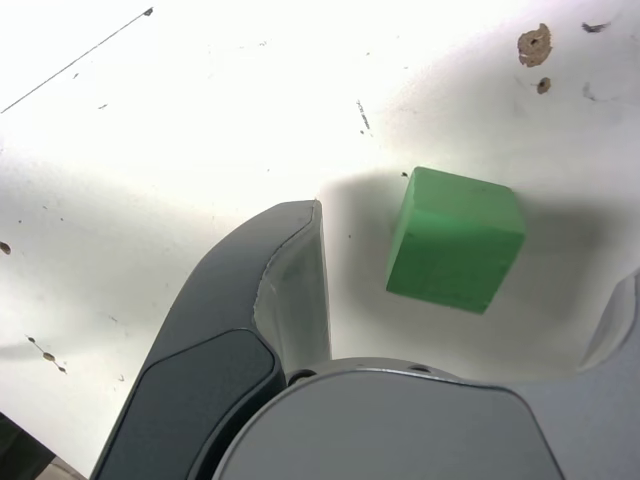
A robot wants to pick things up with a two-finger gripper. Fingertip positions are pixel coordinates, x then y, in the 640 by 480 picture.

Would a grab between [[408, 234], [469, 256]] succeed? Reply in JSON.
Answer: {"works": false, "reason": "too_narrow"}

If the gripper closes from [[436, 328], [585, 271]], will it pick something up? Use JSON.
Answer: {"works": false, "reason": "misses"}

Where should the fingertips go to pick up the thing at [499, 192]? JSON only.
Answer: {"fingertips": [[364, 190], [525, 265]]}

